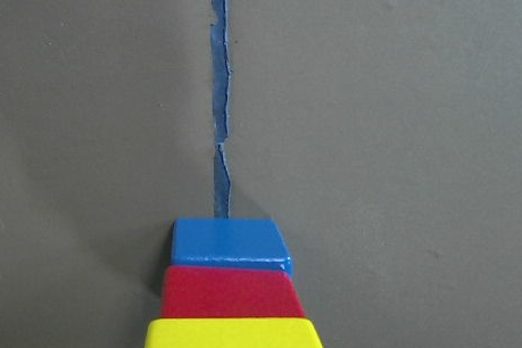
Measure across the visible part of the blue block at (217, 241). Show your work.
True span ~ 5.0 cm
Opposite edges: (173, 237), (286, 249)
Span in pixels = sqrt((286 - 173)**2 + (249 - 237)**2) = 114 px
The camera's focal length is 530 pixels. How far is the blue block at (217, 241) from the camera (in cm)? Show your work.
Distance from the camera = focal length * true span / span in pixels = 530 * 5.0 / 114 = 23.2 cm
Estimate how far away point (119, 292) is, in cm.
26.9
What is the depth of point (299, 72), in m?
0.25
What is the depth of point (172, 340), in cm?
15.3
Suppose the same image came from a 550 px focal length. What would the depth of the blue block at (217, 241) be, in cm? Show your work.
Distance from the camera = focal length * true span / span in pixels = 550 * 5.0 / 114 = 24.1 cm
